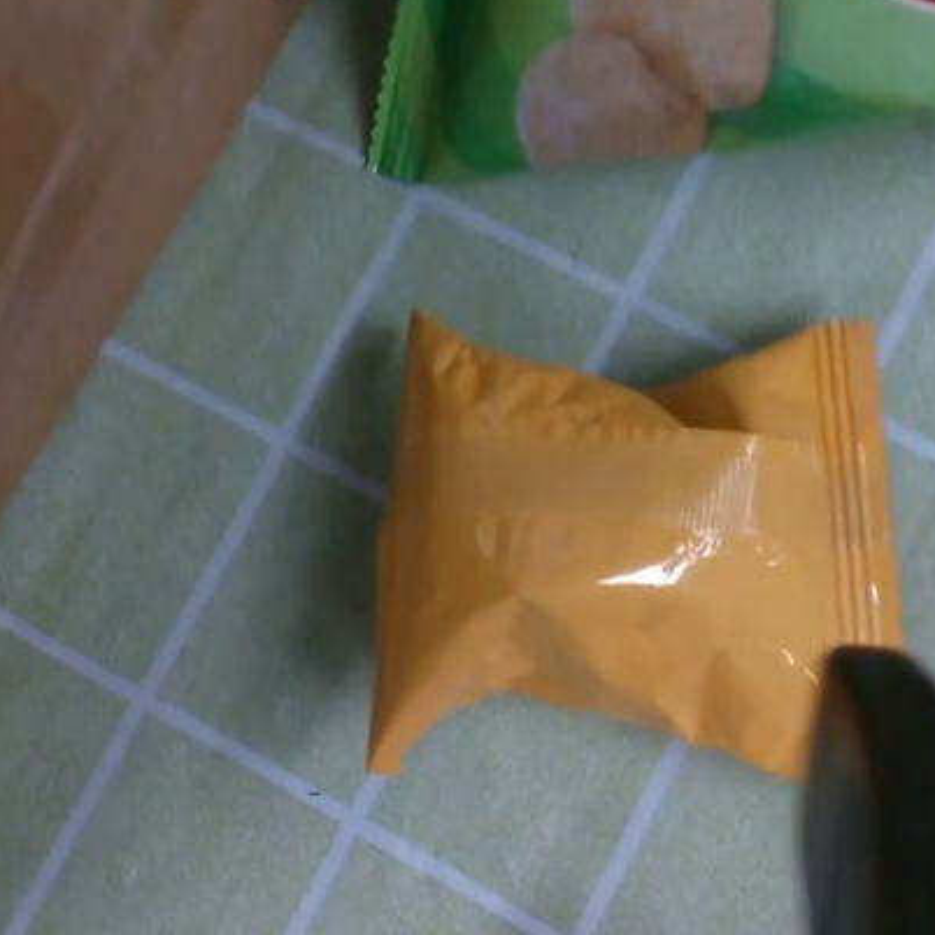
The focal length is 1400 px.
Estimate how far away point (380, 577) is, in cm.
22.0
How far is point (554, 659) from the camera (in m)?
0.21
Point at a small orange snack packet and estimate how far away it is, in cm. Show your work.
Position in the image: (657, 557)
Endpoints: (381, 542), (895, 555)
Apparent size = √((895 − 381)² + (555 − 542)²) = 514 px
Actual size ≈ 8.0 cm
Depth = focal length × actual size / apparent size = 1400 × 8.0 / 514 = 21.8 cm
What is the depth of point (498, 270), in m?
0.25
